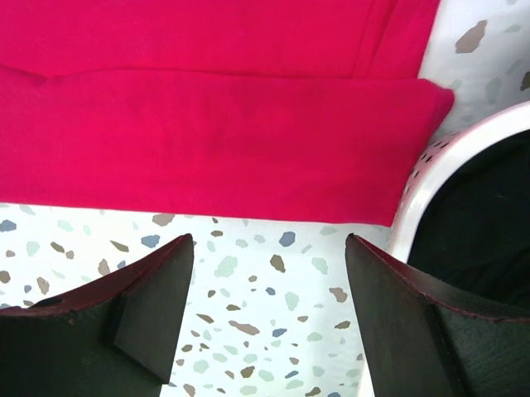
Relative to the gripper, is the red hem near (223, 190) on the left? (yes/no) Yes
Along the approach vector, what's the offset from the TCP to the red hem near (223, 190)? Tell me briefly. About 9.2 cm.
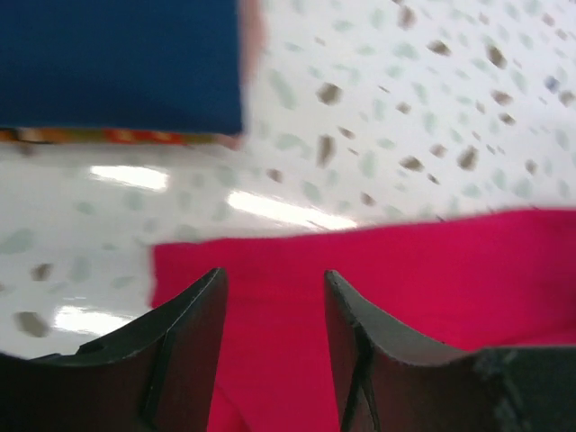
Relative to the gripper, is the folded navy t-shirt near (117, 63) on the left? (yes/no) Yes
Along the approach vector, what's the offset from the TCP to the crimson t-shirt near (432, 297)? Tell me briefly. About 6.3 cm.
